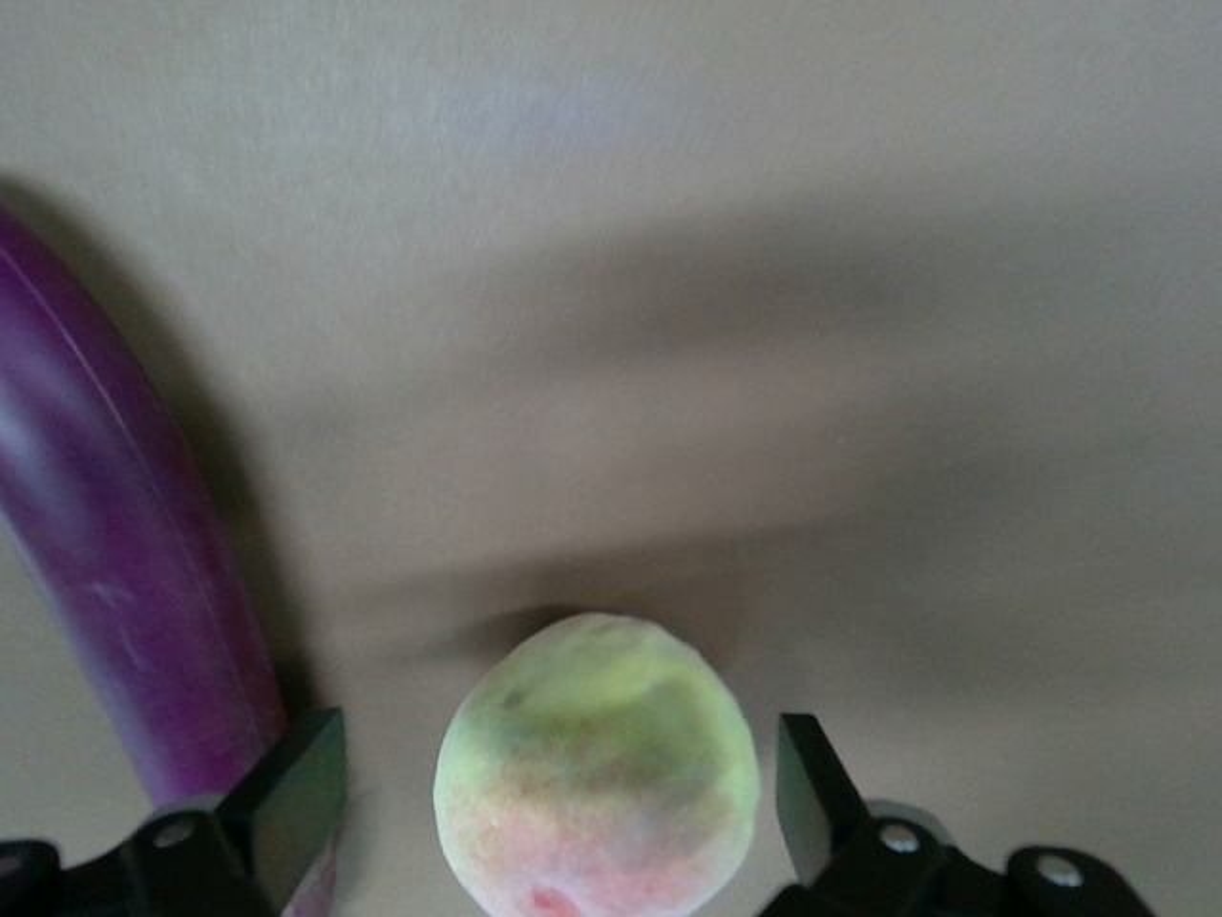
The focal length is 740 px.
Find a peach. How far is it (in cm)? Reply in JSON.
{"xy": [596, 791], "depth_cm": 15.5}
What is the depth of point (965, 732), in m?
0.222
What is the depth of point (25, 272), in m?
0.153
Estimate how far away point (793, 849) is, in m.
0.133
